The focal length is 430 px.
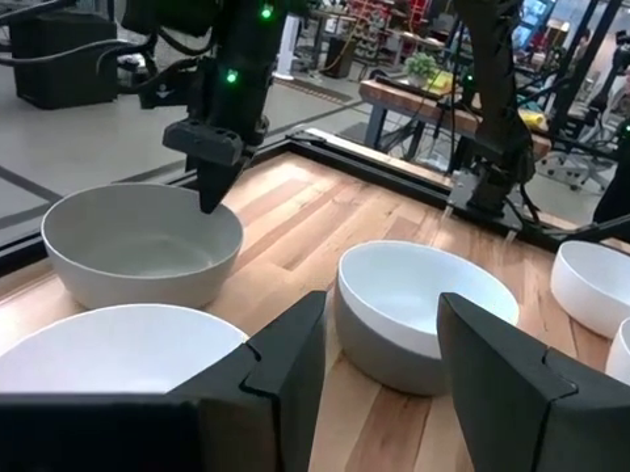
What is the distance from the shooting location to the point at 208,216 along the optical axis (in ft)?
1.447

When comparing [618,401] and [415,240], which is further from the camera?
[415,240]

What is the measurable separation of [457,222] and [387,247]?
0.291m

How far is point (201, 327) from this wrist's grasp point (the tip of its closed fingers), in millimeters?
210

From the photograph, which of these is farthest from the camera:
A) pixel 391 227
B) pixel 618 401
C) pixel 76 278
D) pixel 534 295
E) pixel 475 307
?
pixel 391 227

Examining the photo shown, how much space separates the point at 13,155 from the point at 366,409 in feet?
8.132

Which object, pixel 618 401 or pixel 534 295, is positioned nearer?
pixel 618 401

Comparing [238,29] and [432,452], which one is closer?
[432,452]

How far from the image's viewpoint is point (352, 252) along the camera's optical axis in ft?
1.272

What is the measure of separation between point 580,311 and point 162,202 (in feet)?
1.570

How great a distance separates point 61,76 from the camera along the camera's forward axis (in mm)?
2724

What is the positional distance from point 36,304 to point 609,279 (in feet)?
2.075

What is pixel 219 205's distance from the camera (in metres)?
0.433

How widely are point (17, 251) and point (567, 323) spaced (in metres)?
0.560

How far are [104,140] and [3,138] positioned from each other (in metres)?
0.465

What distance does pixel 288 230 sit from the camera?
528 millimetres

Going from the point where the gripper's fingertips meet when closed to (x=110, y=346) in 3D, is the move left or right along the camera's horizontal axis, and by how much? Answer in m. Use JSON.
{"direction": "left", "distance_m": 0.148}

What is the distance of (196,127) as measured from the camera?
1.172 ft

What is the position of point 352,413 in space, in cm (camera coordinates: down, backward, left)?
(13.1, -31.1, -2.8)

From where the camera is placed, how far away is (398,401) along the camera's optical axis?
32.9 cm

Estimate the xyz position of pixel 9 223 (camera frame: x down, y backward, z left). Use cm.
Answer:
(-4.8, -174.6, 118.2)

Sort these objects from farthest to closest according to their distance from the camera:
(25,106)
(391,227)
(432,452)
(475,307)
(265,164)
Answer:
(25,106)
(265,164)
(391,227)
(432,452)
(475,307)

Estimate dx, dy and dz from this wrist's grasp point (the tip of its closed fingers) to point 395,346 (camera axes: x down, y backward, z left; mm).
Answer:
(63, -204, -41)

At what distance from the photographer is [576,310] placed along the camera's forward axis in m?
0.471

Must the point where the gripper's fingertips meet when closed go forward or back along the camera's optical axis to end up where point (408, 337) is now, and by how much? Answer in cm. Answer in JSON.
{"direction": "forward", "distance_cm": 19.8}

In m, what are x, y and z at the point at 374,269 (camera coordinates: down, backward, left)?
(0.032, -0.409, -0.059)

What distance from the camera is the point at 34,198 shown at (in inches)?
76.05
